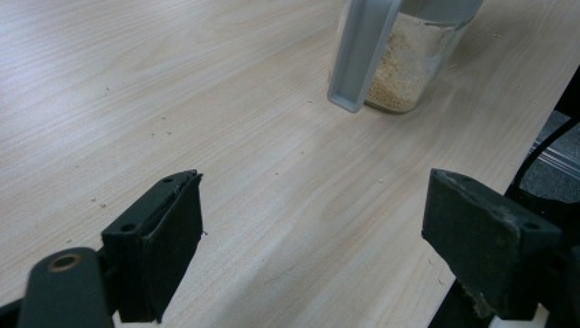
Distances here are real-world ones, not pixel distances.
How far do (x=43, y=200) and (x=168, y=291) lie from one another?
12.3 cm

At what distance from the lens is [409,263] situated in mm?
147

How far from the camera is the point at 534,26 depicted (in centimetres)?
30.4

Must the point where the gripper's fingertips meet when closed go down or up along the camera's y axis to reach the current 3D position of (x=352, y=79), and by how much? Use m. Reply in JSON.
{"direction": "up", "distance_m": 0.054}

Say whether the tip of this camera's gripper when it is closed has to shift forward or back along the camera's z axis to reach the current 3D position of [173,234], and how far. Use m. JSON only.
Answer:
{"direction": "back", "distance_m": 0.038}

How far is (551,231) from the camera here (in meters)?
0.061

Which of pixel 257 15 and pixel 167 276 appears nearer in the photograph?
pixel 167 276

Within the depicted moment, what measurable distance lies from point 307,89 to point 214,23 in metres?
0.112

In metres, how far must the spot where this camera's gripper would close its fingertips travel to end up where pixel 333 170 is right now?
0.065

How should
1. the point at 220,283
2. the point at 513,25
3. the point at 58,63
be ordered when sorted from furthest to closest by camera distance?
1. the point at 513,25
2. the point at 58,63
3. the point at 220,283

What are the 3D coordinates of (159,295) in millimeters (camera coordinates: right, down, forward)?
(-31, 31, 69)

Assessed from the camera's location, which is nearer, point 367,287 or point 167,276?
point 167,276

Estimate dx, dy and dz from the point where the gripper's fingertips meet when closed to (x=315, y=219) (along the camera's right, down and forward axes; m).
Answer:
(0.004, 0.022, 0.043)

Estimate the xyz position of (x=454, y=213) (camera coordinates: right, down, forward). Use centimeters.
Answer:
(4.5, 1.4, 8.1)

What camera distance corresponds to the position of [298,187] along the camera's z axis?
16.7cm

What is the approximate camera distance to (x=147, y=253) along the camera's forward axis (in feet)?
0.208

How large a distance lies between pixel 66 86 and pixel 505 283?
0.252 metres

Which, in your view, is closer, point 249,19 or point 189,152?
point 189,152

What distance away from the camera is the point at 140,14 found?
0.258 meters

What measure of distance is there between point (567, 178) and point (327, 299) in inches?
50.05

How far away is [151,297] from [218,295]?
0.071m

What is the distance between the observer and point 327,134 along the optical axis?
7.58 inches

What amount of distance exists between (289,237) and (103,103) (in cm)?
15.0

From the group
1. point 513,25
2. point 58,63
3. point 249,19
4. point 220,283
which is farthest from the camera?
point 513,25

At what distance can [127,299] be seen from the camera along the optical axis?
0.215ft

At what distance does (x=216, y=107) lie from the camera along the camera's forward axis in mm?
199

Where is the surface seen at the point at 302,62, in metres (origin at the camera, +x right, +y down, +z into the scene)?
(0.010, -0.081, 0.236)
